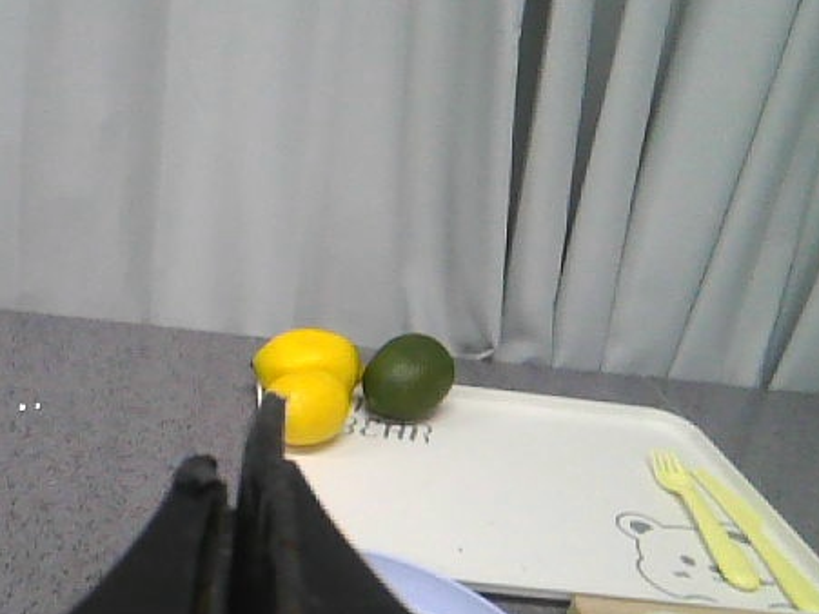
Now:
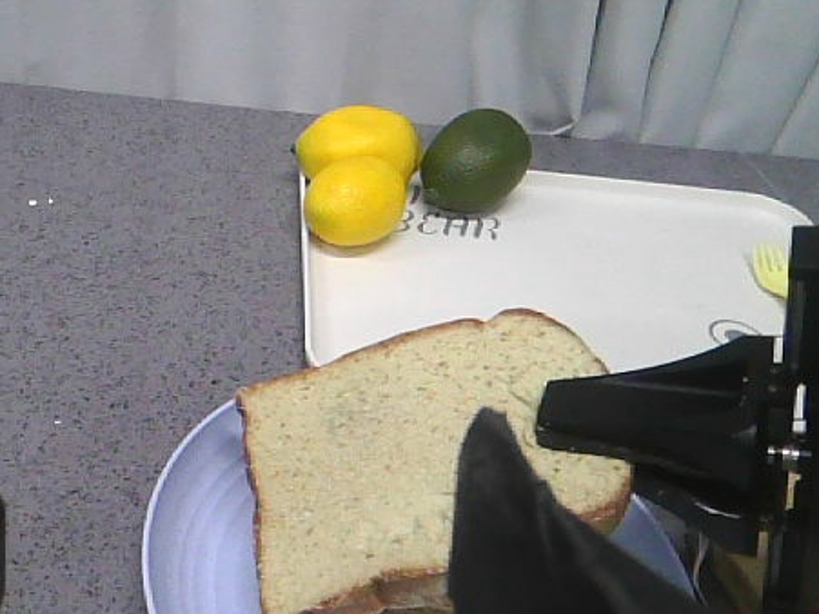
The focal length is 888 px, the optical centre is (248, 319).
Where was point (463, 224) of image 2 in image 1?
[401, 429]
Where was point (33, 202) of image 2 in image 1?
[22, 407]
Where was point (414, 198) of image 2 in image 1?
[358, 407]
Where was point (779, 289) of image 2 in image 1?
[676, 488]
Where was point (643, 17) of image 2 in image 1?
[543, 262]
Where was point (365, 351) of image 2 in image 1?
hidden
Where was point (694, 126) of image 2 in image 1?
[599, 353]
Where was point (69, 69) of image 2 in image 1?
[58, 298]
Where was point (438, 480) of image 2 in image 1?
out of view
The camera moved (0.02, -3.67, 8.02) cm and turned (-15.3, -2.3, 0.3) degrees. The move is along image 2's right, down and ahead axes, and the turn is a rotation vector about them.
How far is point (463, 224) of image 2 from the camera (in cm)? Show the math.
Same point in image 1: (401, 429)
Lens distortion: small
Without the rotation = (401, 429) rotated by (15.3, 2.3, -0.3) degrees = (439, 189)
Shift in y = 189 − 224 = -35 px
Pixels from centre = 189 − 319 = -130 px
Depth = (focal length × move down − pixels from centre × move ahead) ÷ shift = (888 × (-3.67) − (-130) × 8.02) ÷ (-35) = (-3258.96 − (-1042.6)) ÷ (-35) = -2216.36 ÷ (-35) = 63.3 cm
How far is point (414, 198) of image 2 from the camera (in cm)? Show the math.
Same point in image 1: (358, 407)
Lens distortion: small
Without the rotation = (358, 407) rotated by (15.3, 2.3, -0.3) degrees = (396, 167)
Shift in y = 167 − 198 = -31 px
Pixels from centre = 167 − 319 = -152 px
Depth = (focal length × move down − pixels from centre × move ahead) ÷ shift = (888 × (-3.67) − (-152) × 8.02) ÷ (-31) = (-3258.96 − (-1219.04)) ÷ (-31) = -2039.92 ÷ (-31) = 65.8 cm
